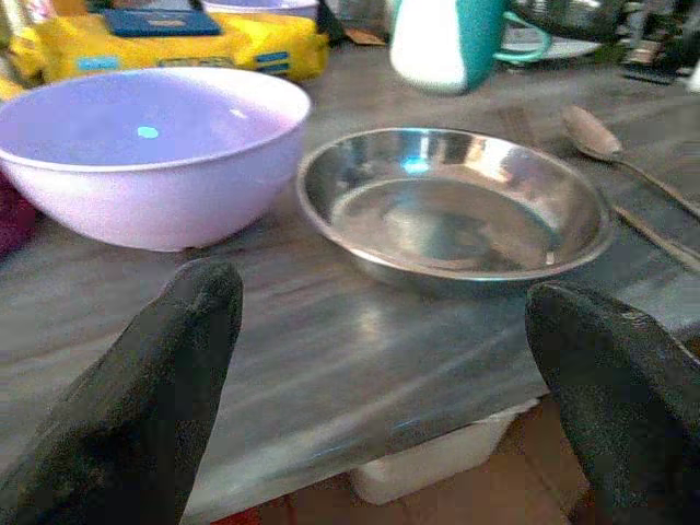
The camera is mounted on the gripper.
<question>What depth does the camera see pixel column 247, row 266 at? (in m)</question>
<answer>0.207 m.</answer>
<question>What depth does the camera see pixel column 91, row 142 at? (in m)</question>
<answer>0.226 m.</answer>
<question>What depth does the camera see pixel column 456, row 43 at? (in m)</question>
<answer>0.268 m.</answer>
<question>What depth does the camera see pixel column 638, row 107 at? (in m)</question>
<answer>0.438 m.</answer>
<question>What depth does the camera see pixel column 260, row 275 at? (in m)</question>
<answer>0.203 m.</answer>
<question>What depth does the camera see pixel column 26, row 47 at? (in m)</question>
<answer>0.330 m.</answer>
